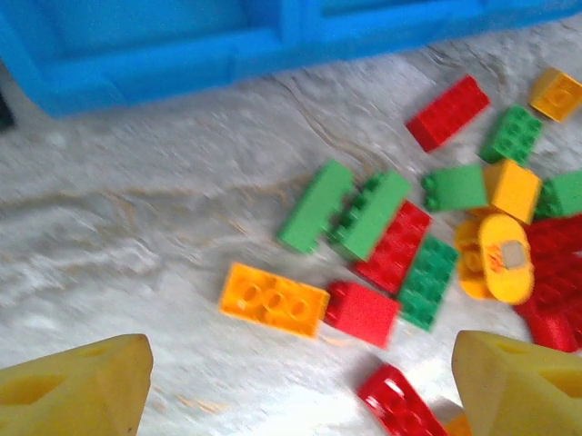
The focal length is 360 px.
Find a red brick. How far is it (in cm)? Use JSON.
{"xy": [362, 312], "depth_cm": 22.7}
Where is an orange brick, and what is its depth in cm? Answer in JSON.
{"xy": [272, 301], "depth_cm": 22.7}
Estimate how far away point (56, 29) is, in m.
0.236
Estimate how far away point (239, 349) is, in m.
0.238
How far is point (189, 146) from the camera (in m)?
0.249
